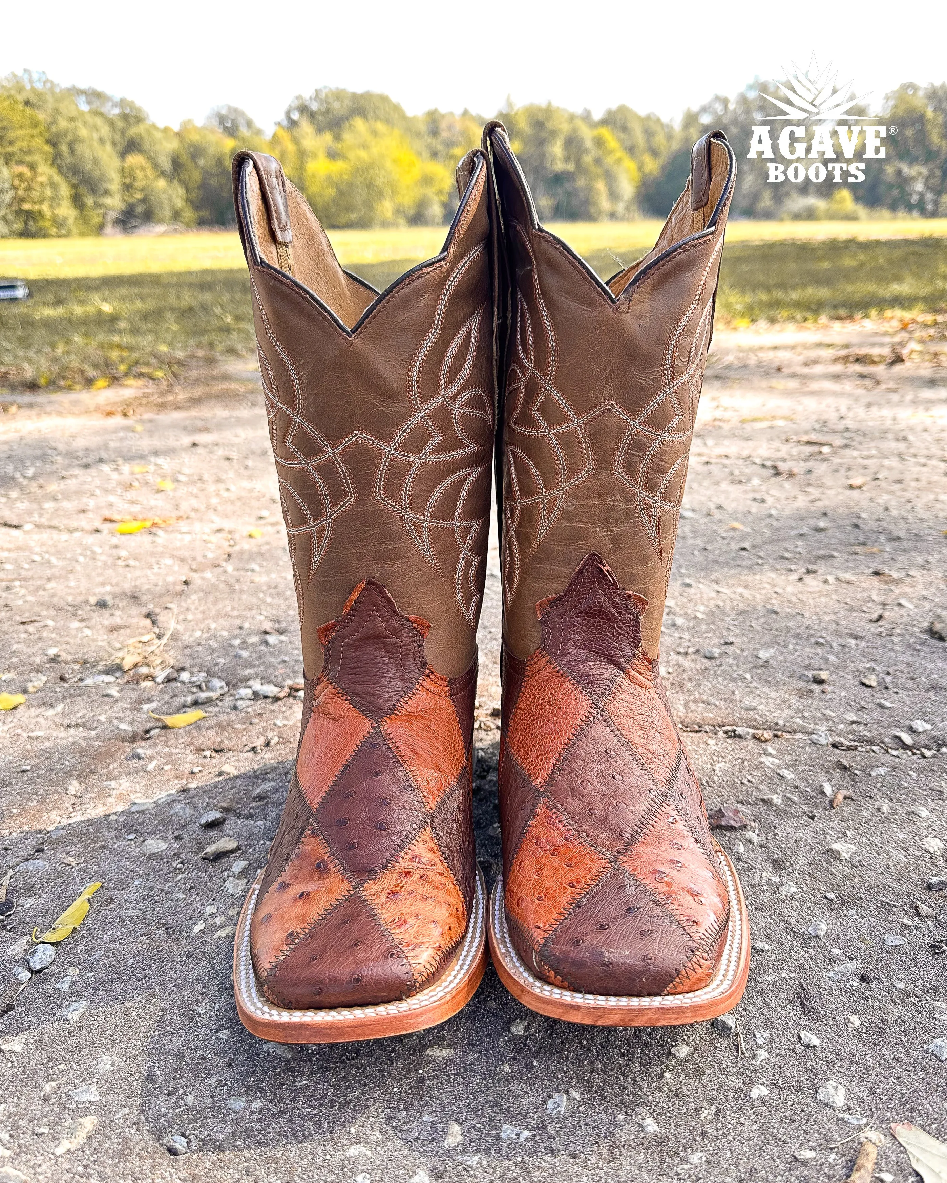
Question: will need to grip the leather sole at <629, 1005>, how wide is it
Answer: About 9.8 cm.

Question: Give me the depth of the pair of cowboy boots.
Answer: About 55.0 cm.

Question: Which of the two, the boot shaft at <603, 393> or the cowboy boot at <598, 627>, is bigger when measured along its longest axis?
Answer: The cowboy boot.

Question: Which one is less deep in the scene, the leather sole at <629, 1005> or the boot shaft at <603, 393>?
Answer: The leather sole.

